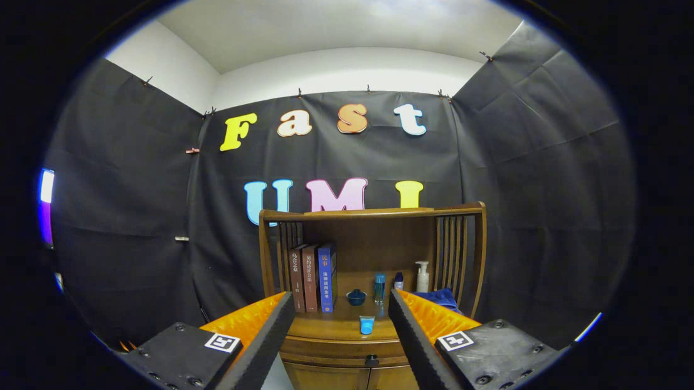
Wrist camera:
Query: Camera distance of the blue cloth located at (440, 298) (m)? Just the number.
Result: 0.525
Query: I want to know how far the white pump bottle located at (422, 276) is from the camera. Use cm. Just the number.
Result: 66.7
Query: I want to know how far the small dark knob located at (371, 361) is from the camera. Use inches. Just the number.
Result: 15.0
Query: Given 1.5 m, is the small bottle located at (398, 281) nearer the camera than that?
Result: Yes.
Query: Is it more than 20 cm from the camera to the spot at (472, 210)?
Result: Yes.
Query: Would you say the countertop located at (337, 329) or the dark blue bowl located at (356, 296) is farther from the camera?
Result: dark blue bowl
